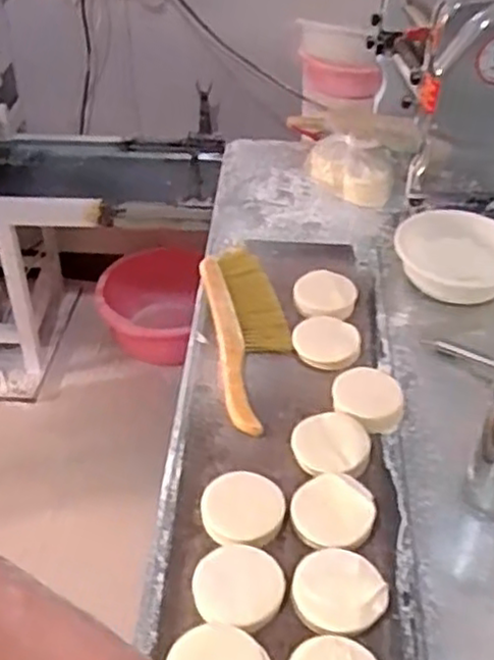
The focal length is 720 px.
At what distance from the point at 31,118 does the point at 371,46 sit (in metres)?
0.937

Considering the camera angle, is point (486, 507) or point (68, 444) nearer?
point (486, 507)

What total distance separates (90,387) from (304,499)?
54.45 inches

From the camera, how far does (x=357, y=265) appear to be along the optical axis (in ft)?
3.795

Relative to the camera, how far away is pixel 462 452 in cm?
89.7

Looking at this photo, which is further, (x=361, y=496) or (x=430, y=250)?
(x=430, y=250)

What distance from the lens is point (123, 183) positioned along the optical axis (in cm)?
191.8

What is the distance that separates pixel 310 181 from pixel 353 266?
0.891ft

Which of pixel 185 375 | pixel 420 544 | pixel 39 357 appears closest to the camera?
pixel 420 544

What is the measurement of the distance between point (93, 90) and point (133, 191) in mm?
297

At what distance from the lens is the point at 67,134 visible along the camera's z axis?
1912 millimetres

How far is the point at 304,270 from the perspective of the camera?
111.7 cm

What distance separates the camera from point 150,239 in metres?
2.242

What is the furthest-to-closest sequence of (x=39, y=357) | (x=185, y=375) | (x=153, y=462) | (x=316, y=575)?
1. (x=39, y=357)
2. (x=153, y=462)
3. (x=185, y=375)
4. (x=316, y=575)

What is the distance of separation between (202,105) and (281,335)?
1036 mm

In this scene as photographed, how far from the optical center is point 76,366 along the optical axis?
2187 mm

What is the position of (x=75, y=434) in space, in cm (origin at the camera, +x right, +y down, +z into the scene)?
(-45.3, 27.5, 192.1)

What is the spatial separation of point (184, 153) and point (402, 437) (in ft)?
3.885

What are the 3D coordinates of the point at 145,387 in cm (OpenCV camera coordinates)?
(-29.3, 16.4, 208.8)

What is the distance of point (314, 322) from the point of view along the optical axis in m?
1.023

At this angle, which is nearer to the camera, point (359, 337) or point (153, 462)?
point (359, 337)

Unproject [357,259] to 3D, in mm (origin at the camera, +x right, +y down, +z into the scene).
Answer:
(177, -113, 1165)

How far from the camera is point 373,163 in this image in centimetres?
126.7
